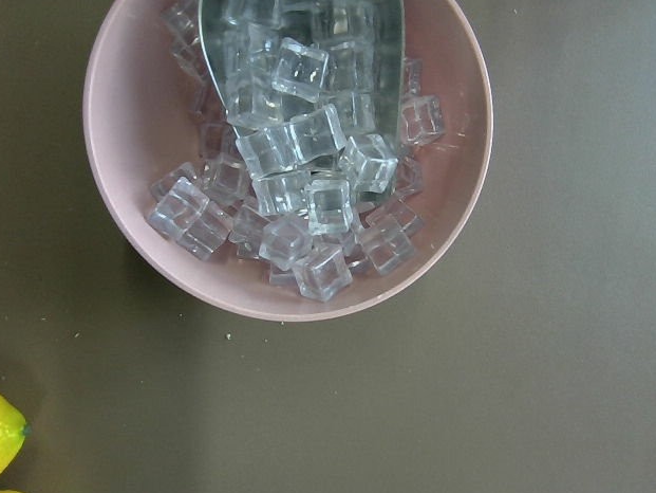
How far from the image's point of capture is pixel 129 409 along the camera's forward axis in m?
0.331

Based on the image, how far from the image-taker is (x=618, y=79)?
36.0 centimetres

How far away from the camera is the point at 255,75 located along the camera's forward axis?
0.247 m

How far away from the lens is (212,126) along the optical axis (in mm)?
305

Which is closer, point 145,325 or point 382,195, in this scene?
point 382,195

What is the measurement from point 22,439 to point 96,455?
49 millimetres

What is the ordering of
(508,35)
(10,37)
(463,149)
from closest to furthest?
(463,149), (10,37), (508,35)

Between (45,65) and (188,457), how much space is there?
279 millimetres

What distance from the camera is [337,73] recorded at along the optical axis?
250 mm

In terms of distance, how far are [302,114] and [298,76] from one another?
0.019 meters

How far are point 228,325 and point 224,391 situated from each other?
4.6cm

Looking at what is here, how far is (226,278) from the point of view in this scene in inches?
10.92

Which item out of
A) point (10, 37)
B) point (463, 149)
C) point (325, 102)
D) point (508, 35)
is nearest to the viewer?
point (325, 102)

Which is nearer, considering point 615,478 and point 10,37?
point 10,37

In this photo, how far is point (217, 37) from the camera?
0.248m

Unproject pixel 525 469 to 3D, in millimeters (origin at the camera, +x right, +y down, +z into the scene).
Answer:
(146, 165, 362)

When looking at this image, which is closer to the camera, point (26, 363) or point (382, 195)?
point (382, 195)

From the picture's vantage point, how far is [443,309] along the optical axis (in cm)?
35.2

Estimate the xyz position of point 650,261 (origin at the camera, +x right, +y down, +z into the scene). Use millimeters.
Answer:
(243, 12, 366)

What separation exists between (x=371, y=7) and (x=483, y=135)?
87 mm

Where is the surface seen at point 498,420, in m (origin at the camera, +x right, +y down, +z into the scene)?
(0.125, 0.128, 0.358)

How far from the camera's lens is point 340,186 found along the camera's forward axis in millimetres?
251

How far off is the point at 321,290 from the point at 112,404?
0.586ft
